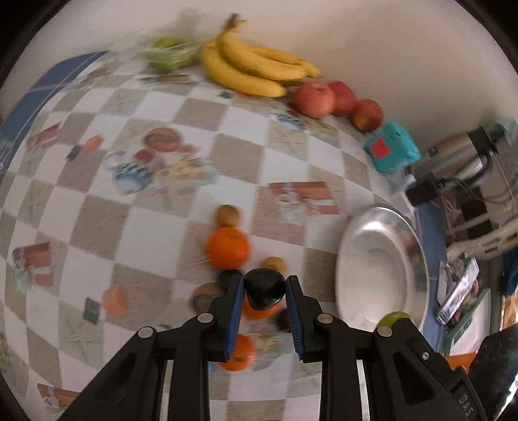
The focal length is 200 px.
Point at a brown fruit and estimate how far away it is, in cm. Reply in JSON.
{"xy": [227, 214], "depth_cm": 18.7}
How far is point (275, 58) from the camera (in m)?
0.25
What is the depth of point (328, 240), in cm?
24.3
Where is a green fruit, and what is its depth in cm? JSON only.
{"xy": [394, 316], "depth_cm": 12.1}
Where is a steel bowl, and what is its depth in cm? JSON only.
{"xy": [382, 274], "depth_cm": 26.2}
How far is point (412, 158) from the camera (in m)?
0.28
